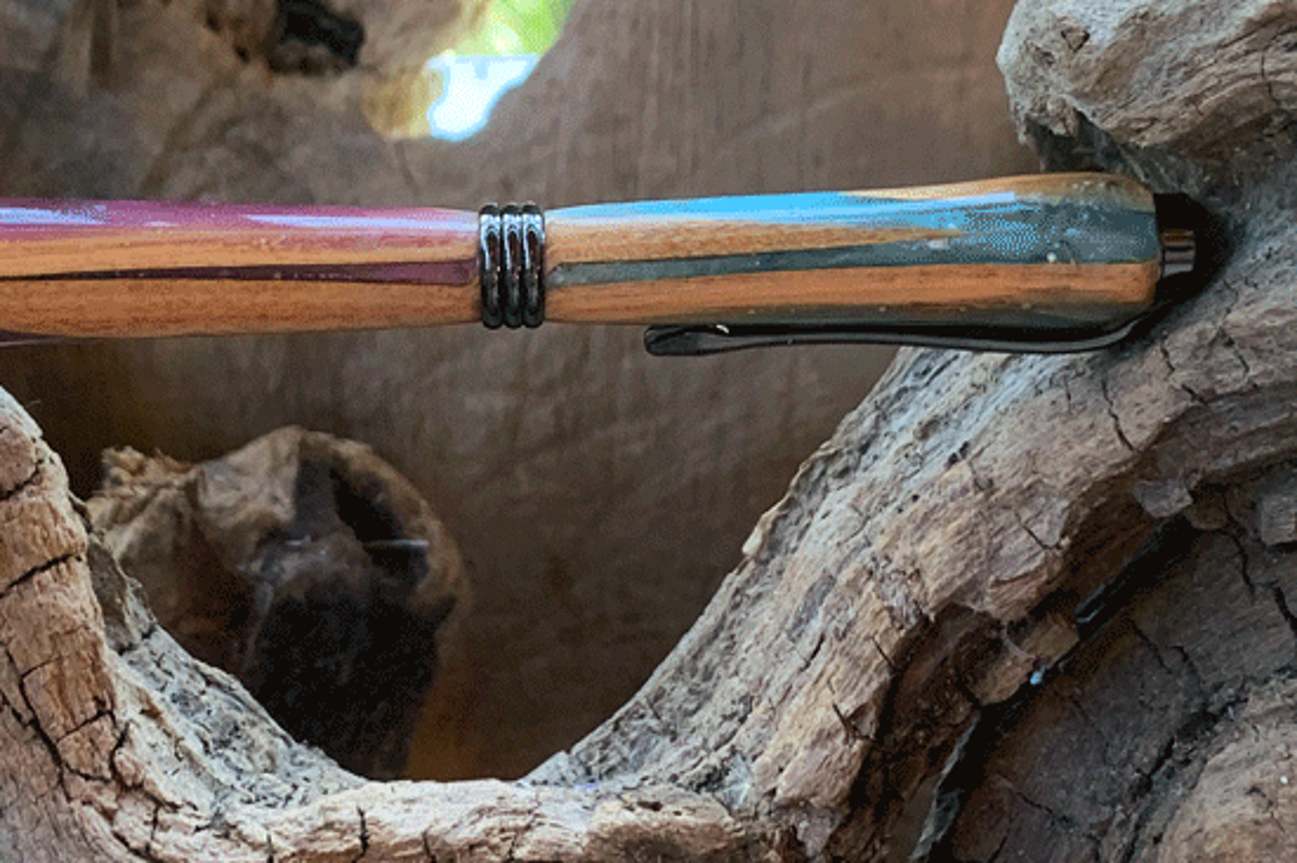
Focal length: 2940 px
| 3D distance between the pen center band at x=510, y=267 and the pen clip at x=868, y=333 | 3.1cm |
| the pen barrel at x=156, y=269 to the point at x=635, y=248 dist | 4.0cm |
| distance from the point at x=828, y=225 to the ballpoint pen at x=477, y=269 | 3.0cm |
